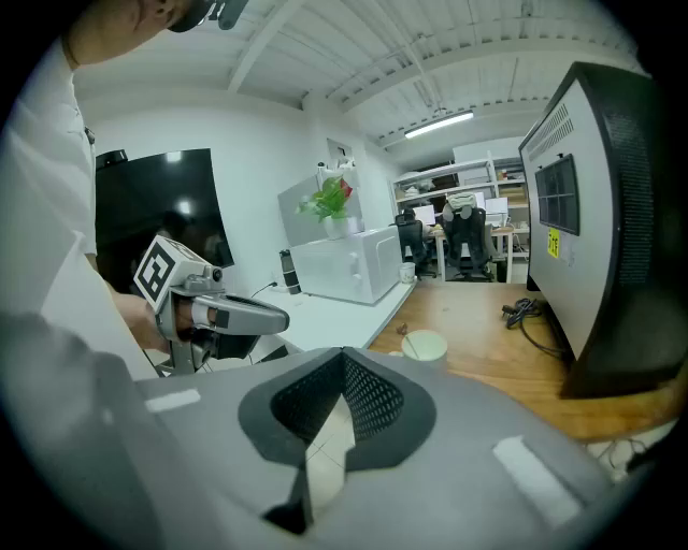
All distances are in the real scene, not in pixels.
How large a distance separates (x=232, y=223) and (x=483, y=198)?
120.46 inches

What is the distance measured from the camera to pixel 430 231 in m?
2.366

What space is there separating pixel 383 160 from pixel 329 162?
75.15 inches

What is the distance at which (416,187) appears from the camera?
3.182m

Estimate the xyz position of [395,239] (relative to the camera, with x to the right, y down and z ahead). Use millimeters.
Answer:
(223, -147, 689)

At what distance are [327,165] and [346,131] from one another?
950 mm

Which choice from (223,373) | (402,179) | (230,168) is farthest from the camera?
(402,179)

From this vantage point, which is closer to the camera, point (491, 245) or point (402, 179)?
point (491, 245)

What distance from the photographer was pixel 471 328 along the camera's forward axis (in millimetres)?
367

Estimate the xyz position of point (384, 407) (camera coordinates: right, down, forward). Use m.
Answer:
(0.019, 0.064, 0.062)

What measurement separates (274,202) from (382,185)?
2.151 meters

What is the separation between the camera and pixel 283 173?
1.360m

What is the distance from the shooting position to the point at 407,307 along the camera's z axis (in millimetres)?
563

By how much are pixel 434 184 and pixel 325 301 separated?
471.6 cm

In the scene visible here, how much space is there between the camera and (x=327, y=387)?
0.085 m

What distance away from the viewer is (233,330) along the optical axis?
0.479 ft

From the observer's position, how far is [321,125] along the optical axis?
1.549 m

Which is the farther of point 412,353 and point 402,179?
point 402,179

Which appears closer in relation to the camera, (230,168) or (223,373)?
(223,373)

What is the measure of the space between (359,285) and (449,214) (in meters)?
1.487

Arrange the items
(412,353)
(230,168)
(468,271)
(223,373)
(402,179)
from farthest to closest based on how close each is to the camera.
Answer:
(402,179) > (468,271) > (230,168) > (412,353) > (223,373)

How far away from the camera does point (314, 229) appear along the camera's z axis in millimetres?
1194

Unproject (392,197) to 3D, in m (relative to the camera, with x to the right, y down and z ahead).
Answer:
(0.984, -1.529, 3.045)
